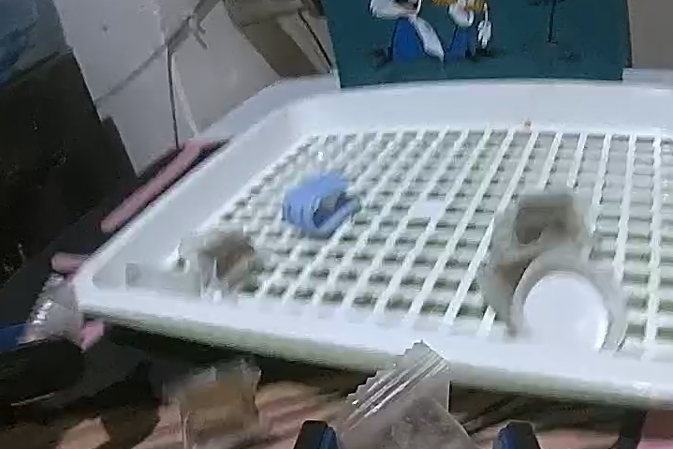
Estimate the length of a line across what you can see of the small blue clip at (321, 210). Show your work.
Real span ≈ 3.0 cm
Edge pixels: (305, 181), (333, 232)
Apparent span = √((333 − 305)² + (232 − 181)²) = 58 px
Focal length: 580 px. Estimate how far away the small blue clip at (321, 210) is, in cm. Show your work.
Distance = focal length × real span / apparent span = 580 × 3.0 / 58 = 30.0 cm
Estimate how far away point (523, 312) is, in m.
0.195
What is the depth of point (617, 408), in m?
0.189
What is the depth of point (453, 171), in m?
0.331
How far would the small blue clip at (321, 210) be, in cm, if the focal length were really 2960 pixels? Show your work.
Distance = focal length × real span / apparent span = 2960 × 3.0 / 58 = 153.1 cm
